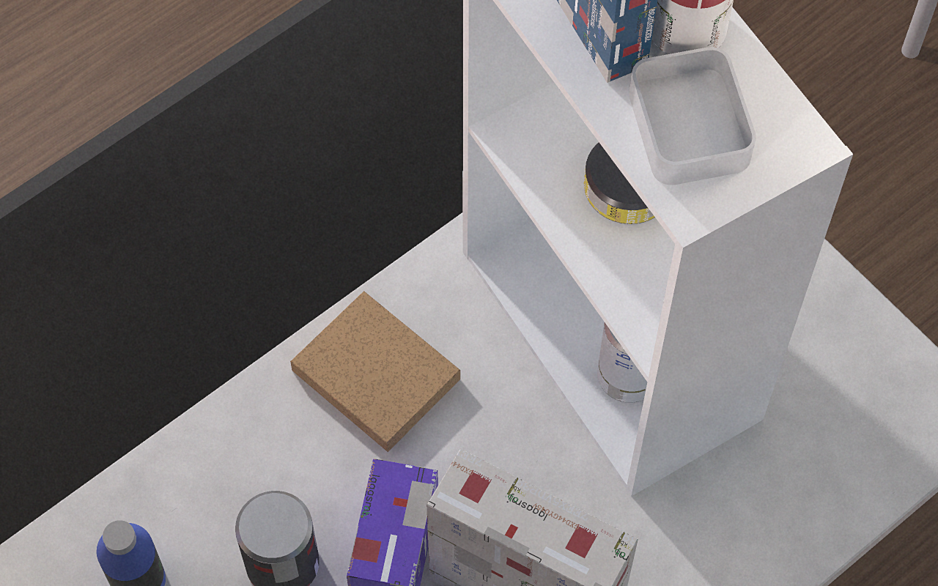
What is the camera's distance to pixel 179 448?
2038mm

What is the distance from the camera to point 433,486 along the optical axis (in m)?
1.938

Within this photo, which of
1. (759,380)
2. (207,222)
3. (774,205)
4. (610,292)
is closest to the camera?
(774,205)

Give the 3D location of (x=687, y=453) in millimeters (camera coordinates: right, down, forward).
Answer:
(222, 164, 2002)

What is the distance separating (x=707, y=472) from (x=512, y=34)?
0.519 meters

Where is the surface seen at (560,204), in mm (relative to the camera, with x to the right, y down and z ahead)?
(87, -84, 1861)

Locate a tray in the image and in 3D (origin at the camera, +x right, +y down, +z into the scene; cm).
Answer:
[692, 116], at (18.1, -14.3, 159.4)

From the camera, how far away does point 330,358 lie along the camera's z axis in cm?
205.8

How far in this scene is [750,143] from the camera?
1.550 m

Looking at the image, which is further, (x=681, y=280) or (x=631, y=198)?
(x=631, y=198)

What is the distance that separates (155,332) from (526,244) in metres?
0.548

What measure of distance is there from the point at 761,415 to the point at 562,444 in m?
0.208

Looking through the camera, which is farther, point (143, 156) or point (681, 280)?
point (143, 156)

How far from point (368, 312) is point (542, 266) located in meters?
0.197

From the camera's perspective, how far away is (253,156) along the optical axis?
2.280m

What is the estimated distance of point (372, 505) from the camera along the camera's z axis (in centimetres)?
192.9

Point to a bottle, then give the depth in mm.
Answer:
(129, 556), 1869 mm

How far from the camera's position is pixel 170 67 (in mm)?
3125

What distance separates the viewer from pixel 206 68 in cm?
210.6
